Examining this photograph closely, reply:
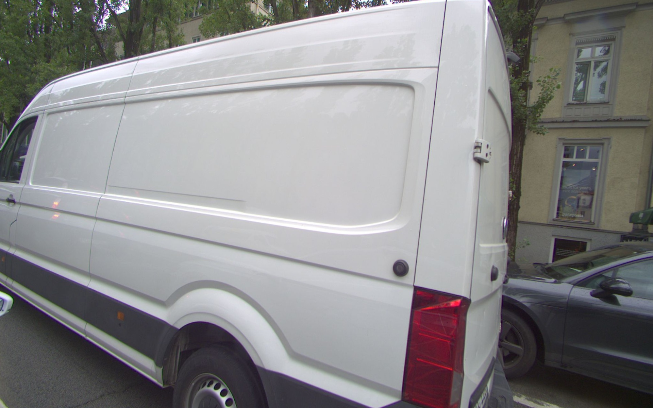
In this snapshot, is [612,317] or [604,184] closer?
[612,317]

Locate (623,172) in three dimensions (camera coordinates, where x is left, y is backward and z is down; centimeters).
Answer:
(-1052, -1195, -138)

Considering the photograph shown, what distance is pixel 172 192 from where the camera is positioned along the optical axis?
7.05ft

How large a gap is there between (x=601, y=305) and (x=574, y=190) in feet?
40.4

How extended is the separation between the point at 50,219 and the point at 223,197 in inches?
84.6

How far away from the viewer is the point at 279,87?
64.9 inches

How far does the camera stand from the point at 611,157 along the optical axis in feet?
39.8

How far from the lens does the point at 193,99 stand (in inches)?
85.9

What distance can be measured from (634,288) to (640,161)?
1223 cm

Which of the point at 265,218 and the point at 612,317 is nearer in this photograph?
the point at 265,218

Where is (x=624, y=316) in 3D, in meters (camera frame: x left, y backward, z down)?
(-2.73, -3.09, 0.92)

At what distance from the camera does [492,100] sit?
51.6 inches

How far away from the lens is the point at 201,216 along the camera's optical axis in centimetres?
197

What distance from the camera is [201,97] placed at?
2.13 meters

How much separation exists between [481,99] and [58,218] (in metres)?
3.31

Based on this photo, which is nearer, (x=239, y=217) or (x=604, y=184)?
(x=239, y=217)

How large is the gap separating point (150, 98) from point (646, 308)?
4538 millimetres

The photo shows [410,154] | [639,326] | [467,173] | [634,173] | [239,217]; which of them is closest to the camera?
[467,173]

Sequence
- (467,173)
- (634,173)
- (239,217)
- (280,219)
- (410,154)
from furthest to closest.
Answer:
1. (634,173)
2. (239,217)
3. (280,219)
4. (410,154)
5. (467,173)

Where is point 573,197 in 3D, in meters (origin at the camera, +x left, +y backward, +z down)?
(-9.68, -13.23, -0.61)

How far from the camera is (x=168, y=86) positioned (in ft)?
7.72

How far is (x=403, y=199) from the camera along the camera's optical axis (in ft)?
3.94

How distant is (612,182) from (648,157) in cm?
132
